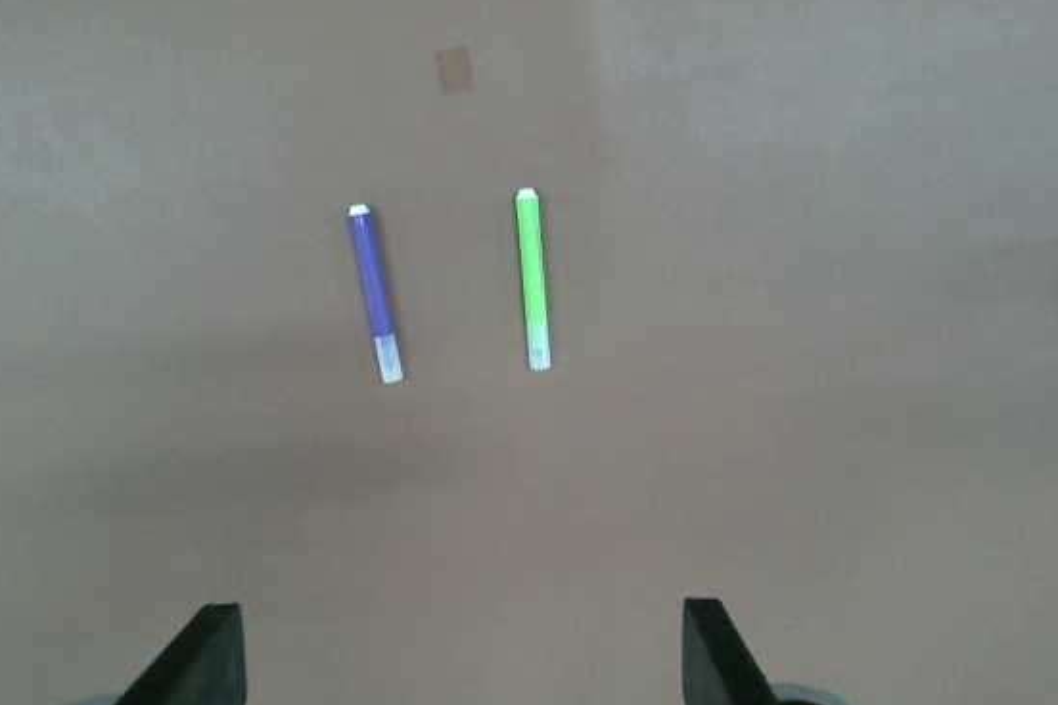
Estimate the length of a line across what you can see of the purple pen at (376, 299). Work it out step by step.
Real span ≈ 13.3 cm
Opposite edges: (358, 206), (393, 381)
Apparent span = √((393 - 358)² + (381 - 206)²) = 178 px
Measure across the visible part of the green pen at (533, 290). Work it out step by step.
Real span ≈ 13.4 cm
Opposite edges: (526, 188), (539, 370)
Apparent span = √((539 - 526)² + (370 - 188)²) = 182 px
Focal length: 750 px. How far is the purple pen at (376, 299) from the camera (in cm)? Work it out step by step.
Distance = focal length × real span / apparent span = 750 × 13.3 / 178 = 56.0 cm
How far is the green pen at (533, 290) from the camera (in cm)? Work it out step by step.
Distance = focal length × real span / apparent span = 750 × 13.4 / 182 = 55.2 cm
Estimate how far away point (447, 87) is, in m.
0.53
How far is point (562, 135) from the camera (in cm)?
53.2
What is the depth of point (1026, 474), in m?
0.57
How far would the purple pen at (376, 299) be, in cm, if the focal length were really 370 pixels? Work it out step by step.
Distance = focal length × real span / apparent span = 370 × 13.3 / 178 = 27.6 cm
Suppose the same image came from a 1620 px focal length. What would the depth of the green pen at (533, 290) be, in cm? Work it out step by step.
Distance = focal length × real span / apparent span = 1620 × 13.4 / 182 = 119.3 cm
